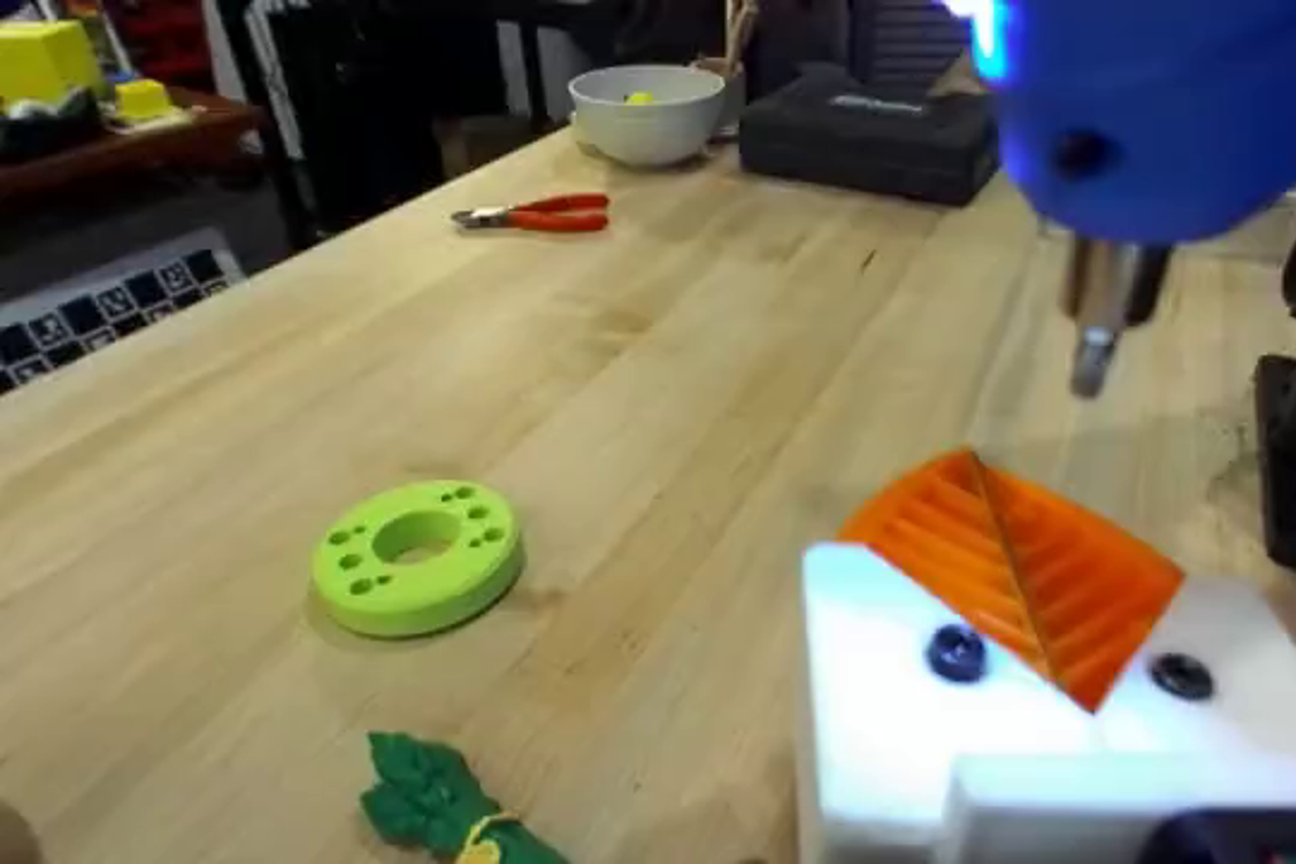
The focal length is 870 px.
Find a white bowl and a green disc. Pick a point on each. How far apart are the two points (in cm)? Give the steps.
White bowl: pixel (654, 133), depth ≈ 82.1 cm
Green disc: pixel (418, 555), depth ≈ 40.9 cm
Difference across the image ≈ 34.8 cm
Depth difference = 82.1 − 40.9 = 41.2 cm
Total distance = √(difference across the image² + depth difference²) = √(34.8² + 41.2²) = 53.9 cm
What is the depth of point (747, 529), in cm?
43.3
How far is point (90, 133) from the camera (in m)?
1.27
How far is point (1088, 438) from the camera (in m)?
0.50
